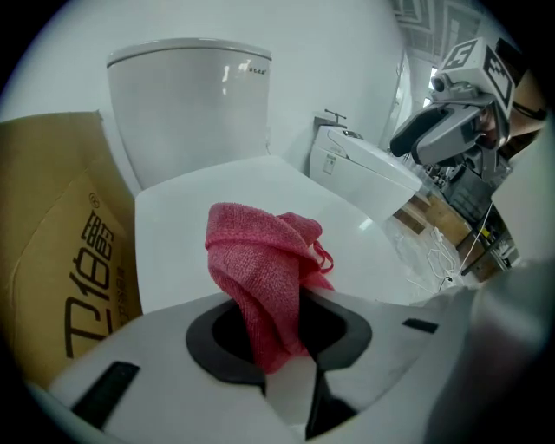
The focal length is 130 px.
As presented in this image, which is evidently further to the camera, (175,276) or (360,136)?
(360,136)

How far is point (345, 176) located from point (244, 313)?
0.751 metres

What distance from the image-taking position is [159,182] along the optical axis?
0.760 feet

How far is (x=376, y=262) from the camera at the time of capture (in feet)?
0.546

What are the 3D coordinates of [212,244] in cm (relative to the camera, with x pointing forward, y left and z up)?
(7.9, 4.2, -1.4)

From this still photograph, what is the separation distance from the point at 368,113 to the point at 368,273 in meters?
1.795

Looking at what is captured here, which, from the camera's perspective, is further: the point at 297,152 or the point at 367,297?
the point at 297,152

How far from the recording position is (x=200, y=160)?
0.269 m

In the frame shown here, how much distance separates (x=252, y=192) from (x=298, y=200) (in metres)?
0.086

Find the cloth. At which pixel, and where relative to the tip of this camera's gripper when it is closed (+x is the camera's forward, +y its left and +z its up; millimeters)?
[260, 269], offset (-38, 18, 27)

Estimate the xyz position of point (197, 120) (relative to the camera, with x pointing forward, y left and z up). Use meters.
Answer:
(0.211, 0.169, 0.215)

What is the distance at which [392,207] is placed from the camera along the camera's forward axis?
1.925 ft

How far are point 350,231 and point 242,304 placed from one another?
0.198 m

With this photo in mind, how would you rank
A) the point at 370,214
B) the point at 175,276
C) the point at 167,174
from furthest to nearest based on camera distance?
the point at 370,214 → the point at 167,174 → the point at 175,276

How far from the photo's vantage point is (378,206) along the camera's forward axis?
610 millimetres

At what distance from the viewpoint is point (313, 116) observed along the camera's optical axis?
0.661 metres

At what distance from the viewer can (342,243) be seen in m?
0.184

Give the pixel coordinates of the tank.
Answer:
[191,104]

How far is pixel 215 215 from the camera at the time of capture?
0.285ft
